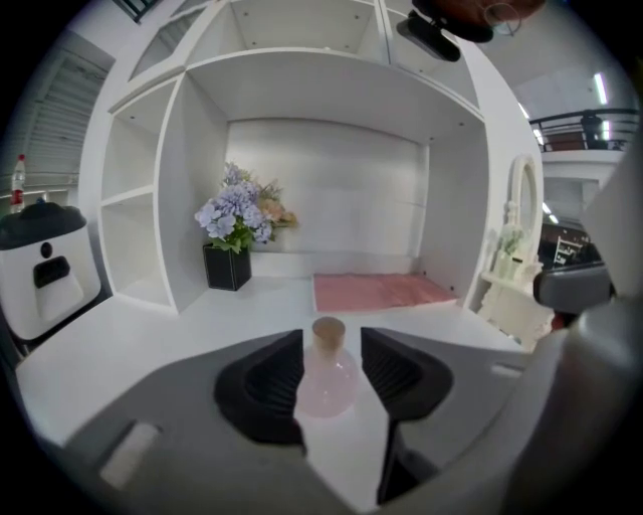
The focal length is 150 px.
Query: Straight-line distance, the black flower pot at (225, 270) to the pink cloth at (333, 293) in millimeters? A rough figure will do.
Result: Approx. 269 mm.
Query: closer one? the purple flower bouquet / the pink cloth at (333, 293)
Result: The purple flower bouquet.
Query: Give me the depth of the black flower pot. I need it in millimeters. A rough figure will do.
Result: Approx. 329 mm.
